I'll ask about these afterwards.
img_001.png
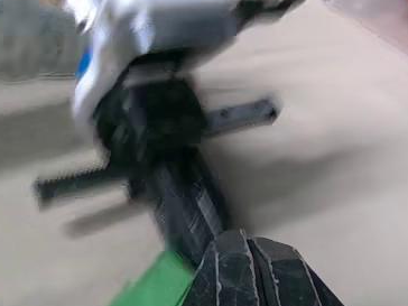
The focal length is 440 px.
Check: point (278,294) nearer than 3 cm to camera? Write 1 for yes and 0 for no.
0
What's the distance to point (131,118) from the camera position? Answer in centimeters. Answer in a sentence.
It's roughly 18.0 cm from the lens.
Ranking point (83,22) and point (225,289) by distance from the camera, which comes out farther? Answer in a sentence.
Point (83,22) is the more distant one.
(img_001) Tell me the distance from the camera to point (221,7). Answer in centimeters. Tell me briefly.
Somewhere near 15.1 cm.
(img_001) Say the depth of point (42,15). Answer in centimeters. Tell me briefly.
Somewhere near 20.8 cm.
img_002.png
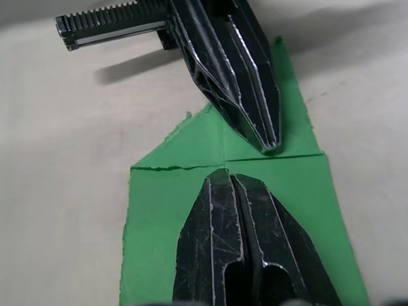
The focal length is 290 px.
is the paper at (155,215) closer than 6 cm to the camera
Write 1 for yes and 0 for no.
0
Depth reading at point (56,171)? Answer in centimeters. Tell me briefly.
About 11.8 cm.
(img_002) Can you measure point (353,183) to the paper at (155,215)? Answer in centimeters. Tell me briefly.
About 7.2 cm.
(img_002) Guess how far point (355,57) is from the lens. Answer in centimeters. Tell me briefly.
Roughly 13.4 cm.
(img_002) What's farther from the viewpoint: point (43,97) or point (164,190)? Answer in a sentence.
That's point (43,97).
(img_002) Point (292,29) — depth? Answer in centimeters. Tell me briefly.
Close to 14.6 cm.
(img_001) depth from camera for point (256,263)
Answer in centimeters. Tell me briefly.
Approximately 7.7 cm.
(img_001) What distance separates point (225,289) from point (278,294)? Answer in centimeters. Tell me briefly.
Roughly 0.9 cm.
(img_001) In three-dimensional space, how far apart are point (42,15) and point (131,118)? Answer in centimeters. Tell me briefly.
Straight line: 7.2 cm.
